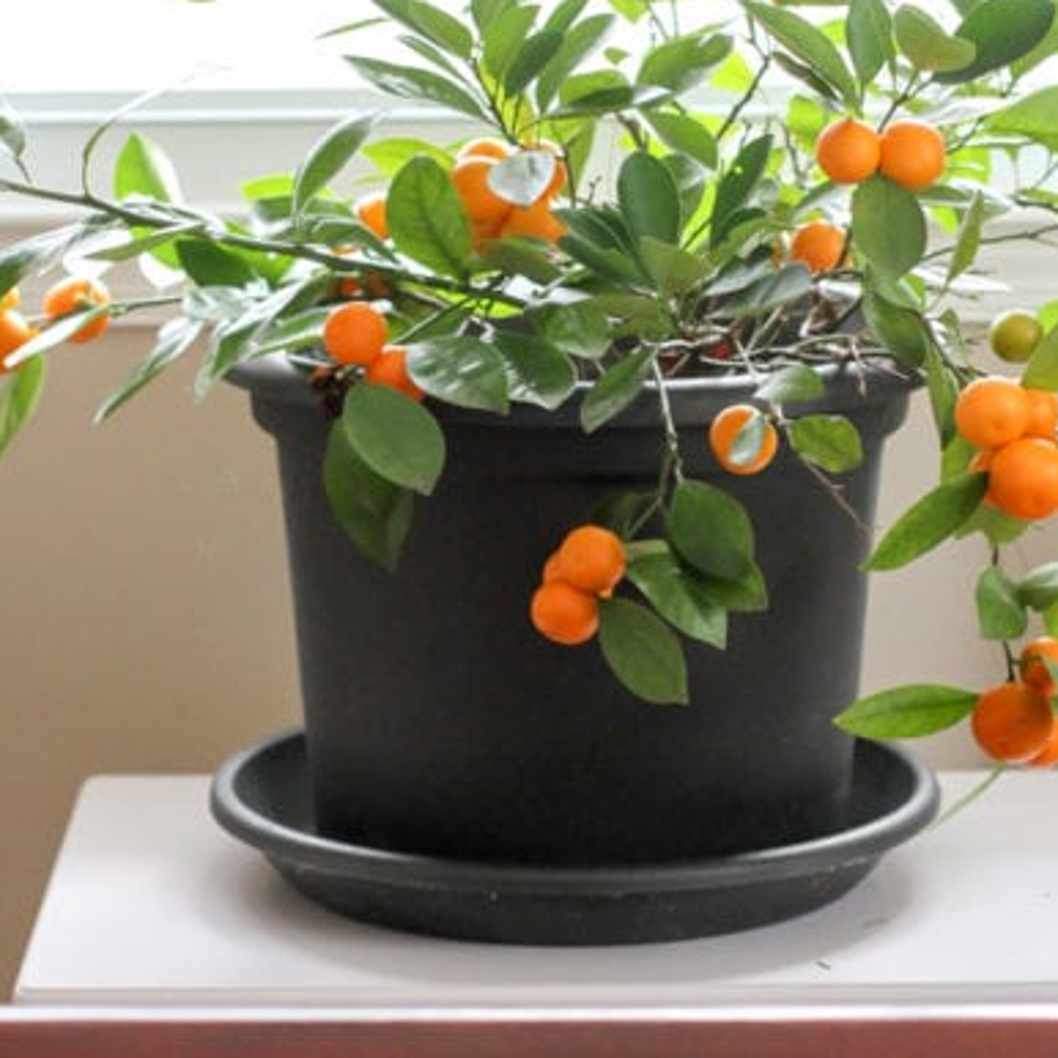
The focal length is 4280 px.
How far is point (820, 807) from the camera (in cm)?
190.7
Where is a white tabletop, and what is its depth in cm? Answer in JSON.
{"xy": [872, 944], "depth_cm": 190.8}
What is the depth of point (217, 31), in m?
2.454
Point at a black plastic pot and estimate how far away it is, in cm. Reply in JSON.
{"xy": [557, 714], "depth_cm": 183.2}
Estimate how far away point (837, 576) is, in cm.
187.6
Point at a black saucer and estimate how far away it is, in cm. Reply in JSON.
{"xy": [574, 886], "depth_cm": 183.2}
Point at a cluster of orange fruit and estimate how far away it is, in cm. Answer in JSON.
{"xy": [1045, 464], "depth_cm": 146.2}
